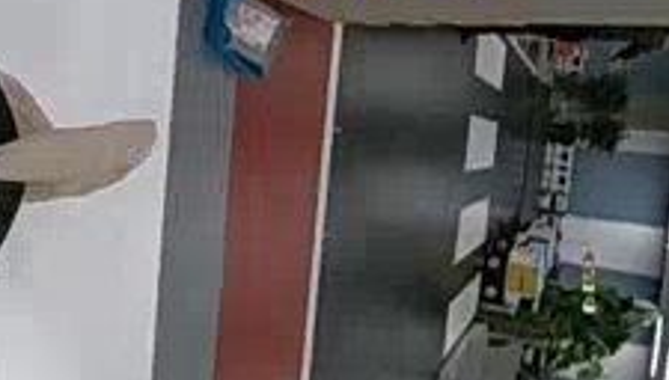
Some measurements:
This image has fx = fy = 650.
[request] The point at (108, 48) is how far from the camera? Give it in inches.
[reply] about 16.4 inches
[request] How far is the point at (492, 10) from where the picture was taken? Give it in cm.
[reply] about 231.8 centimetres
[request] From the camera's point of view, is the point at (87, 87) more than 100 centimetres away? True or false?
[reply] false
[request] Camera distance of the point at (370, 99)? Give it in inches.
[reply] about 143.1 inches
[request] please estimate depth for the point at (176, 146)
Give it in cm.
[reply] about 193.2 centimetres
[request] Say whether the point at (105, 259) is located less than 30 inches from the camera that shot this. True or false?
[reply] true
